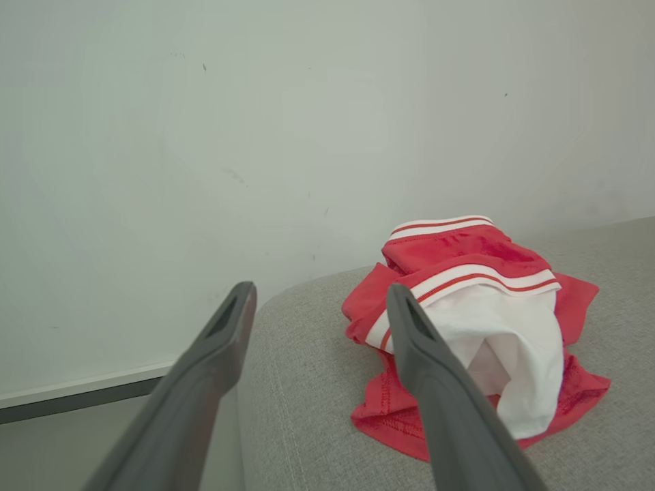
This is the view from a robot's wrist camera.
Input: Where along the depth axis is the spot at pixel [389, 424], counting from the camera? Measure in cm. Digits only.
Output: 20.3
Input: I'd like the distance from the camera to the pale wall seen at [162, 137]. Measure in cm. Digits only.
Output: 51.6
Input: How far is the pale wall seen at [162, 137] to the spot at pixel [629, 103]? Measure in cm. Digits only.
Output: 96.4
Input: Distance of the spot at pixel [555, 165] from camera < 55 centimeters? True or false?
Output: false
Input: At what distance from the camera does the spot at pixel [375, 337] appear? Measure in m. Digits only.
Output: 0.196
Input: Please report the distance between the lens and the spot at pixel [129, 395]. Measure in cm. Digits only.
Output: 63.7
